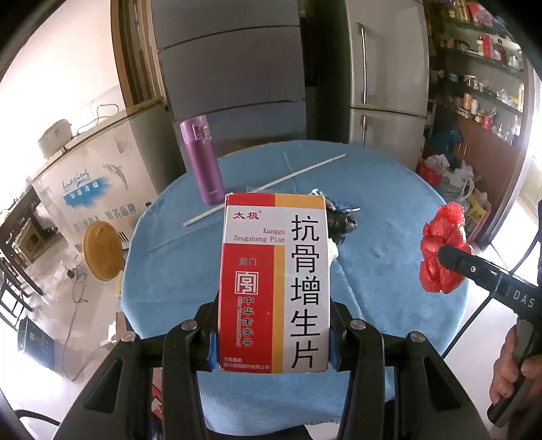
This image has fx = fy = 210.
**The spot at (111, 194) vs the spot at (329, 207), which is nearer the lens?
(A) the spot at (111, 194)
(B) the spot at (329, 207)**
B

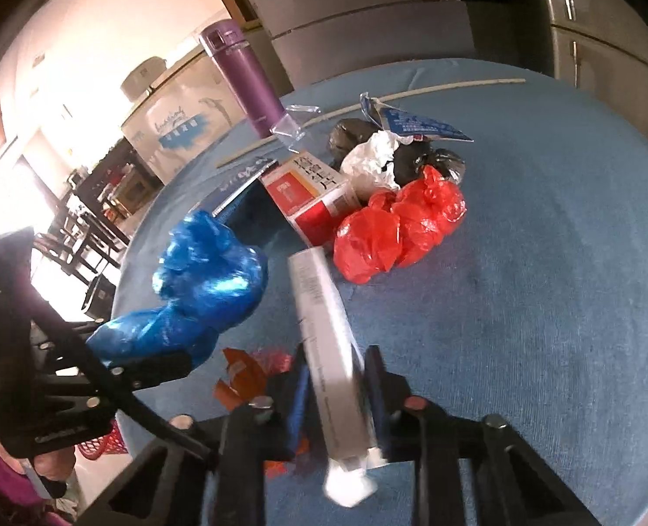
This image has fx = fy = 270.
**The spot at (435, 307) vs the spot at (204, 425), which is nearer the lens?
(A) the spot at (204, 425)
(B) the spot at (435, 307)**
A

